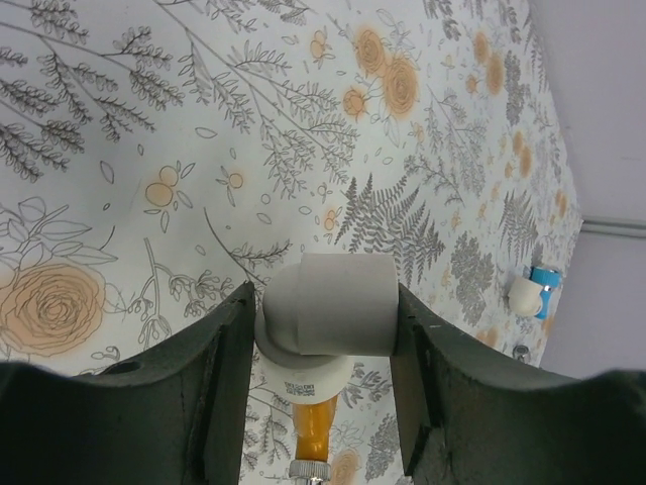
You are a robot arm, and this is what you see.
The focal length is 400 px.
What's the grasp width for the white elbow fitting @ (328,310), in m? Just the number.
0.047
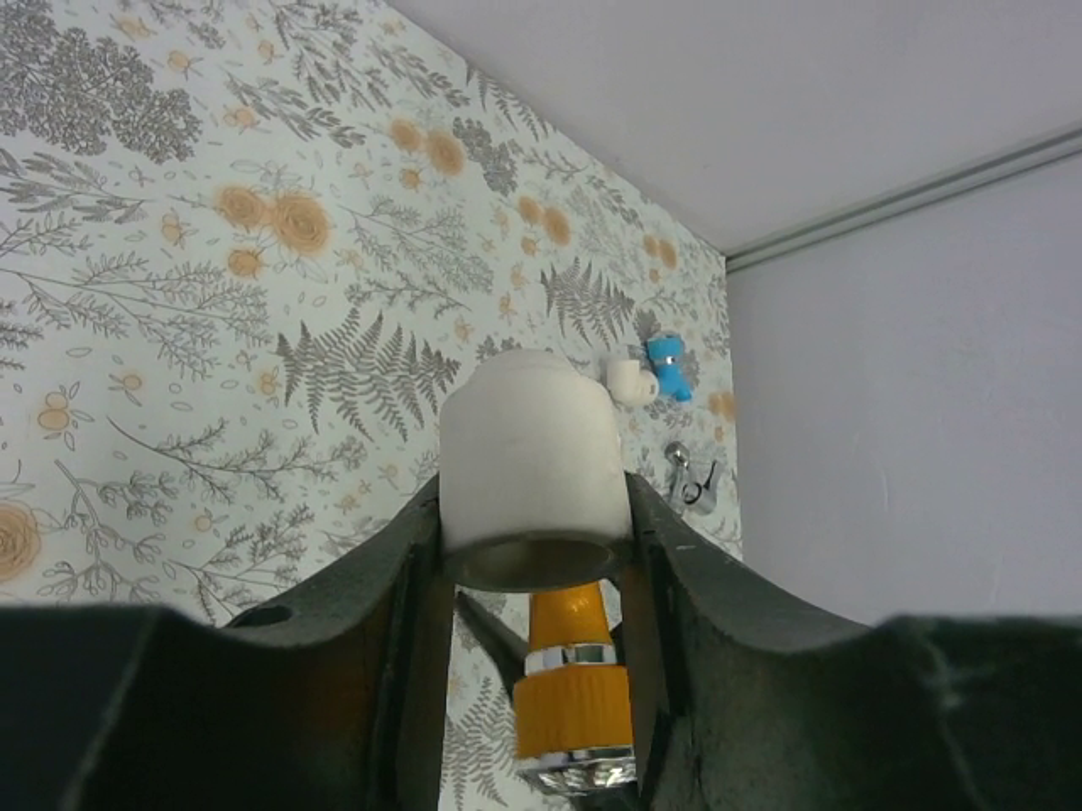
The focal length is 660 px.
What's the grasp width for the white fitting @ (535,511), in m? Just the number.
0.036
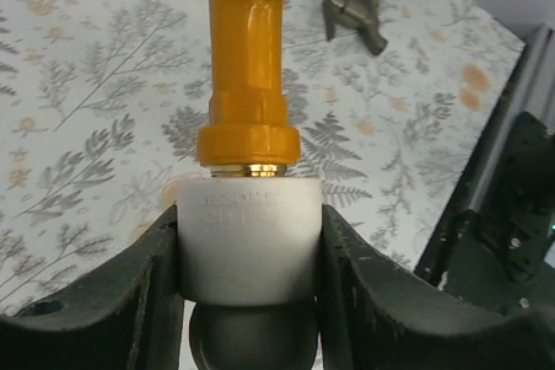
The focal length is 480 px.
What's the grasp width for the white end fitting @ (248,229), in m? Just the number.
0.034
